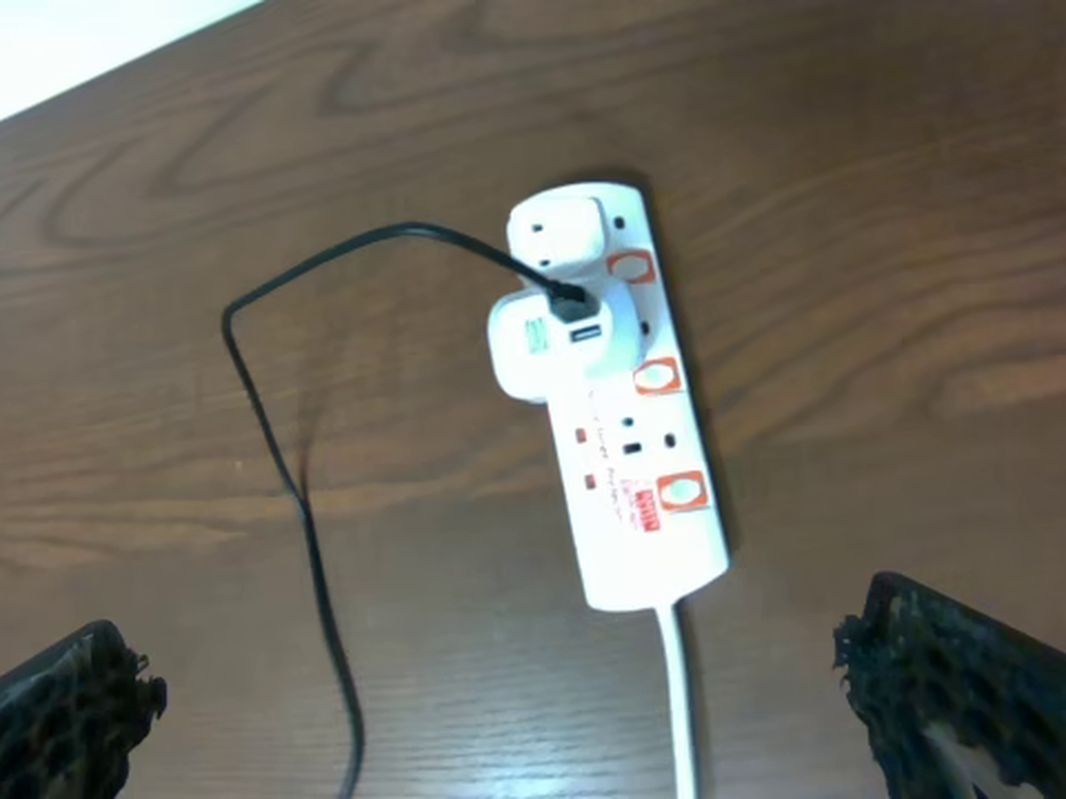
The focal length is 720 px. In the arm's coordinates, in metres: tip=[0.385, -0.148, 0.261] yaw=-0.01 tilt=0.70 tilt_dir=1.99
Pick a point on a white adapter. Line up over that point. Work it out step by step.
White adapter: pixel (596, 367)
Spot straight below the gripper: (651, 576)
Gap right in the image: about -0.017 m
Gap up in the image: about 0.090 m
Image right, in the arm's axes = (cos(yaw), sin(yaw)) = (cos(-0.01), sin(-0.01)) = (1.000, -0.010)
Image up, in the arm's axes = (-sin(yaw), cos(yaw)) = (0.010, 1.000)
Move = gap right * image right + gap up * image up = -0.017 * (1.000, -0.010) + 0.090 * (0.010, 1.000) = (-0.016, 0.090) m
New position = tip + move = (0.385, -0.148) + (-0.016, 0.090) = (0.369, -0.058) m
Length of the move = sqrt((-0.016)^2 + 0.090^2) = 0.091 m
Lined up before moving (within 0.02 m)? 0.091 >= 0.02, so no
